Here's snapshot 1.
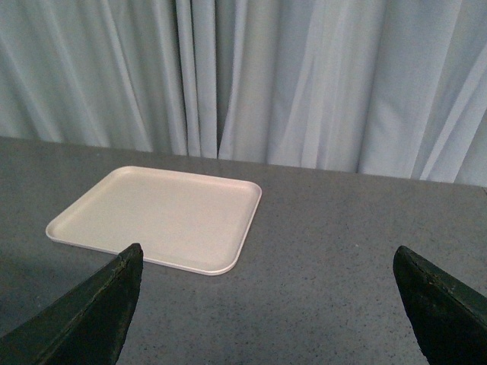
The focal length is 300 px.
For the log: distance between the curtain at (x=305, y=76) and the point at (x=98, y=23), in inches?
16.5
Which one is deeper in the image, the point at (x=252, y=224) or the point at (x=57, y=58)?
point at (x=57, y=58)
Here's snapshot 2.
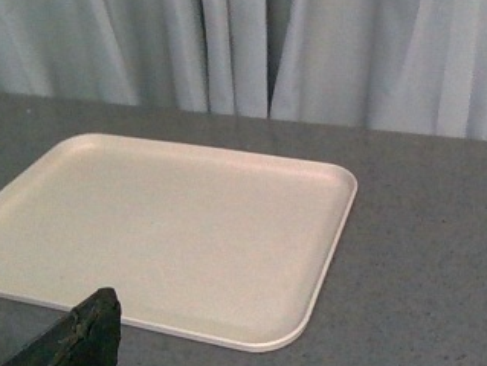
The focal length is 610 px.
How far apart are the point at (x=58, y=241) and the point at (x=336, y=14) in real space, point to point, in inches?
13.3
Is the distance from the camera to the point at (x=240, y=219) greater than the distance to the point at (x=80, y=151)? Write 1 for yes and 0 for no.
0
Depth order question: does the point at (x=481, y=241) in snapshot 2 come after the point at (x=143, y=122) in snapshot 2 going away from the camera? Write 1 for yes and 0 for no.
0
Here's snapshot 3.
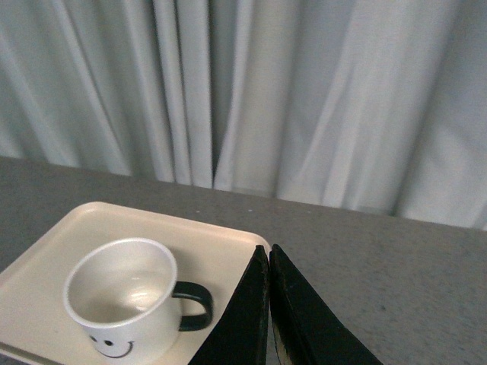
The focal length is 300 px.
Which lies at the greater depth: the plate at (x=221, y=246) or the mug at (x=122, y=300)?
plate
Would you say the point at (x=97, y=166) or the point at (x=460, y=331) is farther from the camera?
point at (x=97, y=166)
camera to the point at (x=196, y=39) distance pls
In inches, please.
15.1
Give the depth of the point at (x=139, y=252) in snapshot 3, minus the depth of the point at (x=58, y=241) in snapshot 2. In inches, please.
-8.9
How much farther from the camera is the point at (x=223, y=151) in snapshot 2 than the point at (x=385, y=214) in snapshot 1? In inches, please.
4.3
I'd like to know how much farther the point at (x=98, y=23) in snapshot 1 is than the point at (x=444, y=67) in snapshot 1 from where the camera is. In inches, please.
5.0
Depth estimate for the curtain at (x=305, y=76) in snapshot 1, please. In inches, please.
20.4
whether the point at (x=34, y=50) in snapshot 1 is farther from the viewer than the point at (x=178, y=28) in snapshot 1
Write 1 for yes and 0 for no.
1
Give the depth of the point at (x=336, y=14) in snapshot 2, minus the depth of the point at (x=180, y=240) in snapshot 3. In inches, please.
6.9
